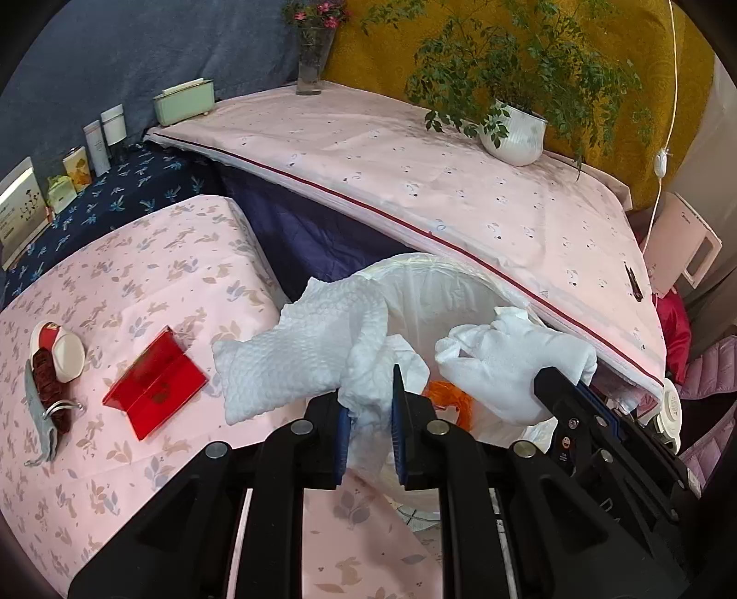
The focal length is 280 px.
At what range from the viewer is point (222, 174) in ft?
2.242

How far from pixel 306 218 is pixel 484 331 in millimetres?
593

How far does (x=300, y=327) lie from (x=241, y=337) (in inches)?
5.96

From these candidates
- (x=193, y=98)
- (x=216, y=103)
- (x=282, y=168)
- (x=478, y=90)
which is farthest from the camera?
(x=216, y=103)

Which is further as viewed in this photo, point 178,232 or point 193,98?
point 193,98

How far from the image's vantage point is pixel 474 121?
0.512 meters

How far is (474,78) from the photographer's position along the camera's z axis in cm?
43.5

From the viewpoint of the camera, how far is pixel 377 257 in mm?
637

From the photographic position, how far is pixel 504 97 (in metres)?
0.496

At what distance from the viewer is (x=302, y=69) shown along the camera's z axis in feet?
2.507

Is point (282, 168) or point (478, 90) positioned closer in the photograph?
point (282, 168)

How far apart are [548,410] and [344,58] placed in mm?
1219

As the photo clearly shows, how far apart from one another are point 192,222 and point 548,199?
0.626m

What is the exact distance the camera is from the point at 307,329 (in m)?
0.119

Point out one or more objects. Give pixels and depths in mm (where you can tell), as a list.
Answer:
- pink floral tablecloth (138,277): 271 mm
- red folded card (155,383): 197 mm
- tipped paper cup (60,350)
- grey pouch (39,415)
- large dimpled paper towel (304,350): 112 mm

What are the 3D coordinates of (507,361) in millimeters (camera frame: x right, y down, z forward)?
(75, 34, 138)

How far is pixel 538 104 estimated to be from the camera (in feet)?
1.577

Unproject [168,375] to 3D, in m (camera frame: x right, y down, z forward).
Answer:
(-0.183, 0.069, 0.204)
